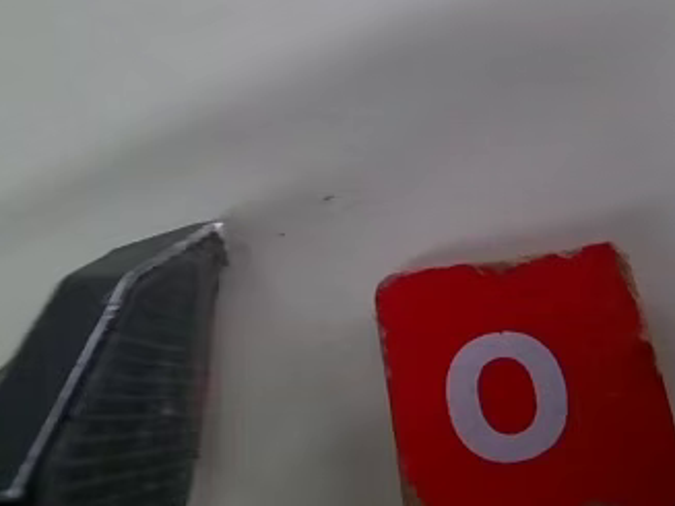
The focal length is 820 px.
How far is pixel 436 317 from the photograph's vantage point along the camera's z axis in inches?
3.63

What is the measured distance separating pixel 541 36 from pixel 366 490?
0.066m

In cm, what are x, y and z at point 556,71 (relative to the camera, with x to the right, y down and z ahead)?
(3.1, -2.6, 11.1)

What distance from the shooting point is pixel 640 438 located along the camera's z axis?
86 mm

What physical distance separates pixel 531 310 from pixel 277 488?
0.035 metres

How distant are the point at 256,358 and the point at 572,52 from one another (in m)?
0.060

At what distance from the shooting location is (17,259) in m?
0.109

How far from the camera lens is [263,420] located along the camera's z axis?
0.326 feet

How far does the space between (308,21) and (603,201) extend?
4.9 centimetres

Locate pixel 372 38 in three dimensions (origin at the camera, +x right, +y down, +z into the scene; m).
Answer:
(0.005, -0.031, 0.115)

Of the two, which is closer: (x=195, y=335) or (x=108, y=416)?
(x=108, y=416)

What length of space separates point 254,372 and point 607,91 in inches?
2.38

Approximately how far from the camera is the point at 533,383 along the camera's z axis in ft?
0.292

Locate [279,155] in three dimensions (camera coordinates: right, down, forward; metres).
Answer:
(-0.008, -0.013, 0.111)

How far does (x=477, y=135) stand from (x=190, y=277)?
0.143 feet

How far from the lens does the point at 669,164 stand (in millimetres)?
105

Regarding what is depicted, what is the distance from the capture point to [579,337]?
9.0 cm

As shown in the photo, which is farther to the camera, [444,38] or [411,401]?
[444,38]

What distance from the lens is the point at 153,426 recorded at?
79mm

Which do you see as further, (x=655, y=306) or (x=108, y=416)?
(x=655, y=306)

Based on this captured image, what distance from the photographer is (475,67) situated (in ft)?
0.369
